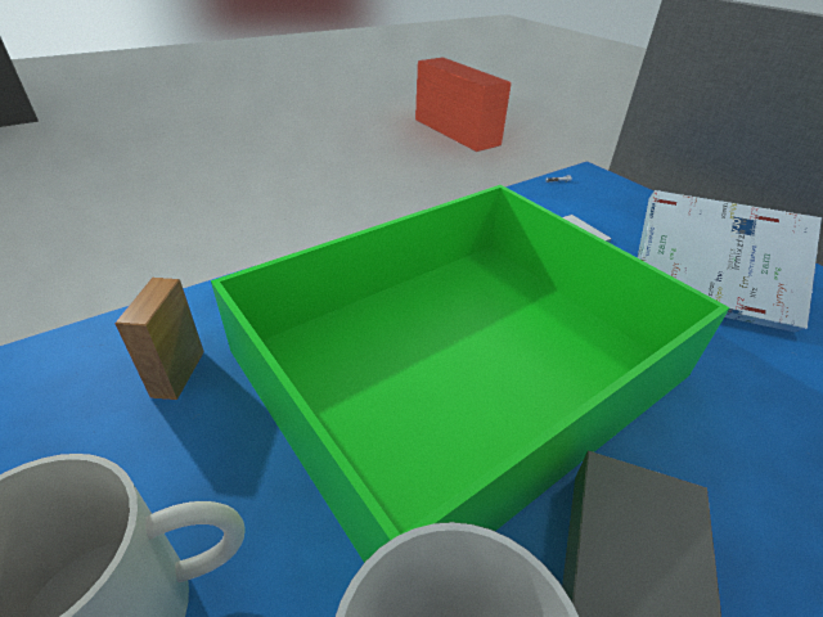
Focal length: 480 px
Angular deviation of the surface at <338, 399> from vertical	90°
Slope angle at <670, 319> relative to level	90°
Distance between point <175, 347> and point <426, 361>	18.6 cm
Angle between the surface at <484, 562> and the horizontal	82°
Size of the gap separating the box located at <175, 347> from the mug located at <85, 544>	10.1 cm
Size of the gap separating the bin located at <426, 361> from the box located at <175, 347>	2.1 cm
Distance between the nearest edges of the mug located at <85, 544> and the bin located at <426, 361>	4.8 cm
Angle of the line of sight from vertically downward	50°
